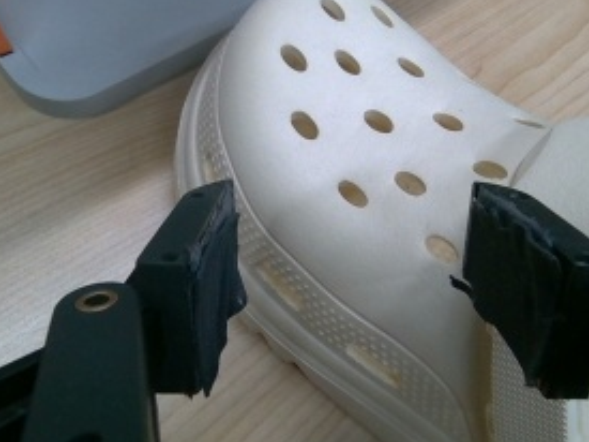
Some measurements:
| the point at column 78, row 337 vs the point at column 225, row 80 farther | the point at column 225, row 80 |
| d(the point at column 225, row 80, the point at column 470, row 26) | 18 cm |
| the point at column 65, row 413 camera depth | 5 cm |
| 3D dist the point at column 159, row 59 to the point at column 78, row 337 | 15 cm |
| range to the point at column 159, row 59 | 19 cm |
